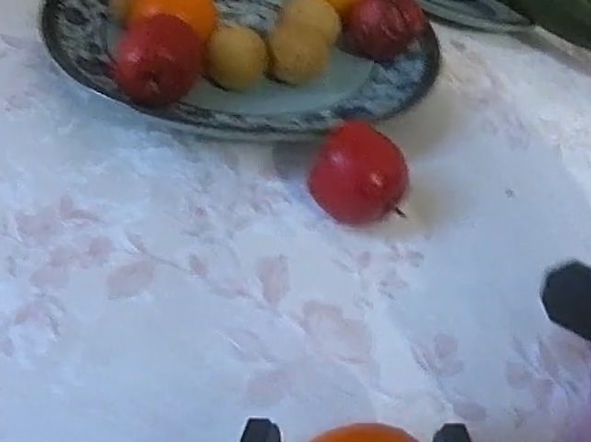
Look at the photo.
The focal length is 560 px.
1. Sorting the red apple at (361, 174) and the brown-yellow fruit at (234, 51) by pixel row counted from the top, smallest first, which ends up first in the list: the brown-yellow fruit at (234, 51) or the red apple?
The brown-yellow fruit
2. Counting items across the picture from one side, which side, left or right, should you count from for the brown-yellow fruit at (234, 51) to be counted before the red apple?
Left
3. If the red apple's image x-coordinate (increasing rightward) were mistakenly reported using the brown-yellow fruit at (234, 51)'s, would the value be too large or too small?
Too small
